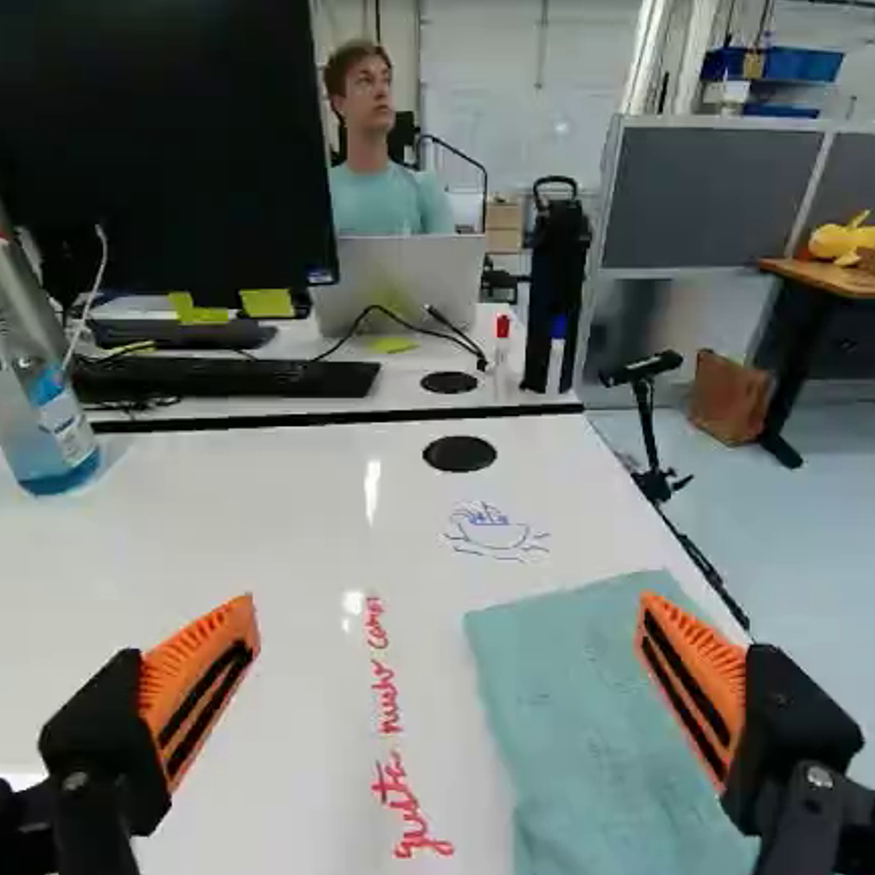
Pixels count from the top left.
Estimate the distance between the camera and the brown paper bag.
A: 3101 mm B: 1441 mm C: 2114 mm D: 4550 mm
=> C: 2114 mm
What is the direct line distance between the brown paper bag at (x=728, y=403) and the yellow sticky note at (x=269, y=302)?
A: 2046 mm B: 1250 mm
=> A: 2046 mm
